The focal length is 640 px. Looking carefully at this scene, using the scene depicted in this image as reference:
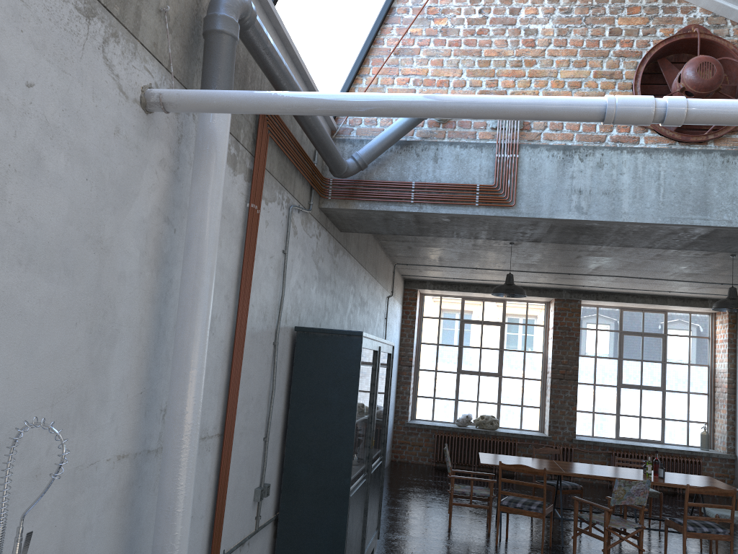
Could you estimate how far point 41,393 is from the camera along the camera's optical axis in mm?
2186

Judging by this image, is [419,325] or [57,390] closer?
[57,390]

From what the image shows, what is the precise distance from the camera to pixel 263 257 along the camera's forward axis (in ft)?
14.5

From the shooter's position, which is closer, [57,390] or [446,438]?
[57,390]

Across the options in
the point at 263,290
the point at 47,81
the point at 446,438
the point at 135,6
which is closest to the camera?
the point at 47,81

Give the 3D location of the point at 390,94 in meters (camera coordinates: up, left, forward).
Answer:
(0.74, -0.09, 2.57)

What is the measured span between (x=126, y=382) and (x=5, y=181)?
1077 mm

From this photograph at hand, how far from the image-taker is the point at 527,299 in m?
14.2

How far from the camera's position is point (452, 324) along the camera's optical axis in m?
14.6

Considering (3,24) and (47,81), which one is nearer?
(3,24)

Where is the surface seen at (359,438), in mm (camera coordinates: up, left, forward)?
(-1397, 78, 5541)

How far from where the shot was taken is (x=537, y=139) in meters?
5.78

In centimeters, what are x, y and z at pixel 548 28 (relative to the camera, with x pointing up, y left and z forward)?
(230, -166, 592)

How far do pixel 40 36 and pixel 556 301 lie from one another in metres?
12.6

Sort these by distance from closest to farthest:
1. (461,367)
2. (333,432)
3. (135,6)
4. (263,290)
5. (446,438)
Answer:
(135,6)
(263,290)
(333,432)
(446,438)
(461,367)

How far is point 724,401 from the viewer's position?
1296 centimetres

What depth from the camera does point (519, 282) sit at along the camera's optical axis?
12.9 meters

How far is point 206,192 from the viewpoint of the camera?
113 inches

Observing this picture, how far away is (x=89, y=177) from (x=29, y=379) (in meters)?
0.76

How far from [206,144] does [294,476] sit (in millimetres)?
3059

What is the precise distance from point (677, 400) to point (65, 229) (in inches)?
554

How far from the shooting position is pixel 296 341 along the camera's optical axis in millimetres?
5217

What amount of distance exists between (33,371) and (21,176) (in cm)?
64
